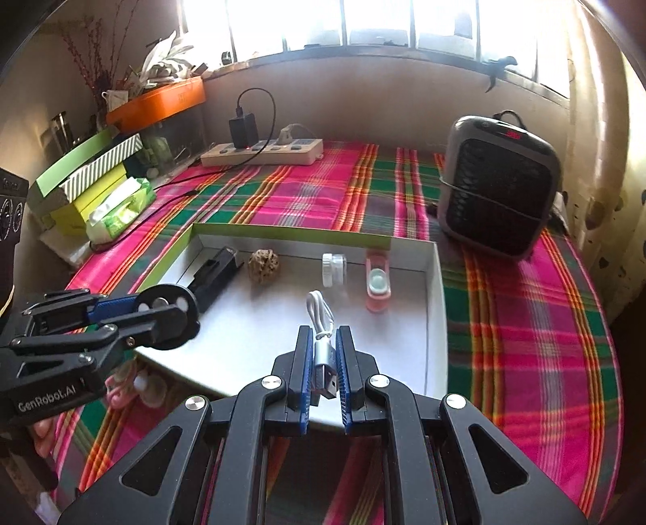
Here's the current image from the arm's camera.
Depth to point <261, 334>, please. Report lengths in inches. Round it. around 7 inches
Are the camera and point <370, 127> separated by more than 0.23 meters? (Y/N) Y
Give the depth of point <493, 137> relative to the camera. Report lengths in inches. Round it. around 6 inches
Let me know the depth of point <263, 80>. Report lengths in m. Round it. around 0.44 meters
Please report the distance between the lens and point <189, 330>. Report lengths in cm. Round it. around 13 centimeters
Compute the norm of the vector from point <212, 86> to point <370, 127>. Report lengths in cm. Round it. around 42 centimeters
